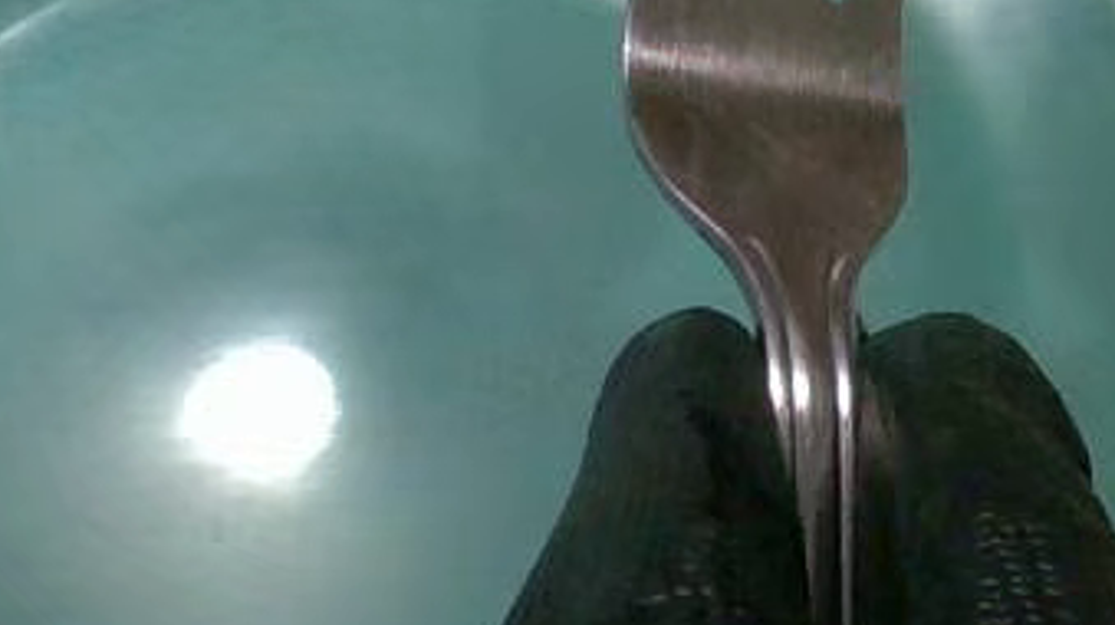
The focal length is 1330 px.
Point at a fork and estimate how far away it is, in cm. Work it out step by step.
Position in the image: (758, 50)
Opposite edges: (625, 98), (904, 115)
Span in the image = √((904 − 625)² + (115 − 98)²) = 280 px
True span ≈ 2.4 cm
Distance from the camera = focal length × true span / span in the image = 1330 × 2.4 / 280 = 11.4 cm
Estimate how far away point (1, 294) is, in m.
0.174
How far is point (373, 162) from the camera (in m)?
0.187
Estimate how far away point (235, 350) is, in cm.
17.2
